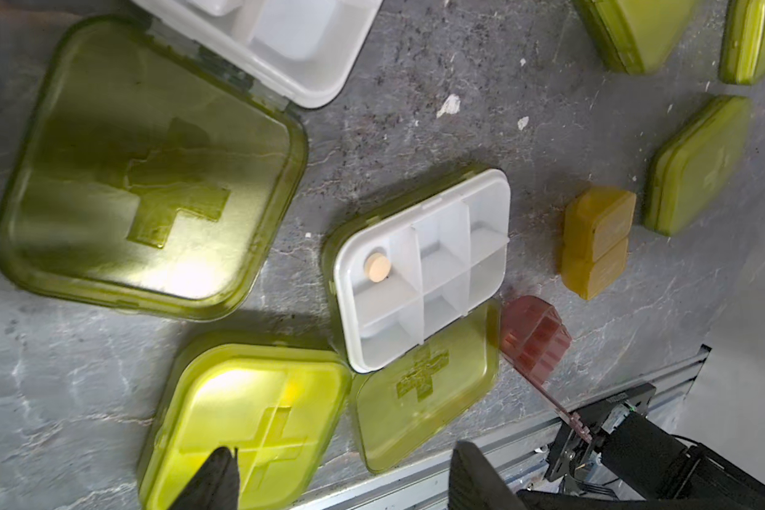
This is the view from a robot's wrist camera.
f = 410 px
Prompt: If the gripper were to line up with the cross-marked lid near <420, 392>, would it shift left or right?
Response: Pretty sure it's right.

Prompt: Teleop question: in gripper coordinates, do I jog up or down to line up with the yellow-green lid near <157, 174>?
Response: It's up.

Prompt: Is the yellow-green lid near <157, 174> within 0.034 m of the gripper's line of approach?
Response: No

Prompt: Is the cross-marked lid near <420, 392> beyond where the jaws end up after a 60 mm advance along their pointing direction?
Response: Yes

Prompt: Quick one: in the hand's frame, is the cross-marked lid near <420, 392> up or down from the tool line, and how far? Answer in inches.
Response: It's 3.1 in down in the gripper's frame.

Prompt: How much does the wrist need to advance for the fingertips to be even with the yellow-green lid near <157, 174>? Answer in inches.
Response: I'd say 2.1 in.

